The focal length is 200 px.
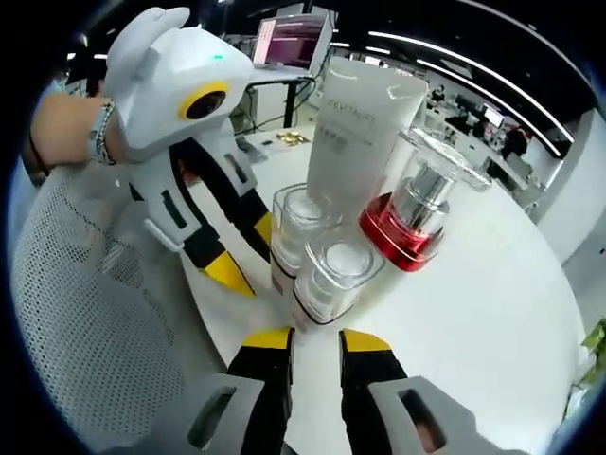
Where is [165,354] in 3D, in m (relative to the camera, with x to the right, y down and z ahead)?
(-0.138, 0.108, 0.121)

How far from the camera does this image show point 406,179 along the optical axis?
2.83 inches

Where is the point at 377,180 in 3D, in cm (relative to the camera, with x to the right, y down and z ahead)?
(2.9, -2.7, 8.9)

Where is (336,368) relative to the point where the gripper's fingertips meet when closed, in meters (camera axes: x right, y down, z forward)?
(0.007, 0.059, 0.019)

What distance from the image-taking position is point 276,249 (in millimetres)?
109

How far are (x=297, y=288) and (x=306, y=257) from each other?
22 millimetres

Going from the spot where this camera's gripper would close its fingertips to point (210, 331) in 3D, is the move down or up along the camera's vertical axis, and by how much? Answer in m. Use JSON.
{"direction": "down", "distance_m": 0.028}

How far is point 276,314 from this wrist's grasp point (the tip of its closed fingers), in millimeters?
65

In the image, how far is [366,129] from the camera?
0.263 feet

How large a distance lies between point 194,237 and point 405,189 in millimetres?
119

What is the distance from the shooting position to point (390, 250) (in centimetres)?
7.8

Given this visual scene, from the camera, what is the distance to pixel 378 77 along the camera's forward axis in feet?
0.210

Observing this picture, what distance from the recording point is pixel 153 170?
0.286 feet

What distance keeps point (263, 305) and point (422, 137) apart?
0.575ft

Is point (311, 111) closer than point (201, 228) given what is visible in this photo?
No

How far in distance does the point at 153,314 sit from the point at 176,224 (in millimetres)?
121

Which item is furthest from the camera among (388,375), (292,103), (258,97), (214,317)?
(258,97)

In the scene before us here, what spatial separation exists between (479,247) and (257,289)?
0.391 meters

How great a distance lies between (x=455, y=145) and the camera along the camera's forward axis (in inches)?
67.25

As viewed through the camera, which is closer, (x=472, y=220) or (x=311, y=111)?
(x=472, y=220)

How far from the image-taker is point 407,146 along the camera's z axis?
7.0cm

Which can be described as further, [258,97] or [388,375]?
[258,97]

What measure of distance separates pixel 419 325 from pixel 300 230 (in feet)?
0.599

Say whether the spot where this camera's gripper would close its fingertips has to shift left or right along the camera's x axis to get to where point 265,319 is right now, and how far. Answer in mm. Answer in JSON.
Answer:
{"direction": "left", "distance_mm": 56}

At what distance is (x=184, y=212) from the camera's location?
0.105 metres

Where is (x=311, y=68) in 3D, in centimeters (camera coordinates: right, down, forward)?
(-1.4, -51.5, 45.3)

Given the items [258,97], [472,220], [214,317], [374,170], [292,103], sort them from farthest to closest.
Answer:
[258,97] → [292,103] → [472,220] → [214,317] → [374,170]
